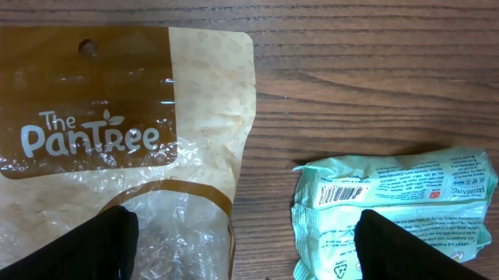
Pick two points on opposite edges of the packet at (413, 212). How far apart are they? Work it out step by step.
Real size ≈ 11.6 cm
Opposite edges: (291, 222), (487, 207)
Apparent size = sqrt((487 - 291)^2 + (222 - 207)^2) = 197 px
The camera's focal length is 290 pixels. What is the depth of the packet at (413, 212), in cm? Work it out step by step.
Depth = focal length * real size / apparent size = 290 * 11.6 / 197 = 17.1 cm
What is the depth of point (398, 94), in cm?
18.1
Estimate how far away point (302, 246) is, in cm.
17.3
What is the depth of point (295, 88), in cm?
16.4
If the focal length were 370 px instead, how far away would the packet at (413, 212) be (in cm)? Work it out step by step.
Depth = focal length * real size / apparent size = 370 * 11.6 / 197 = 21.8 cm
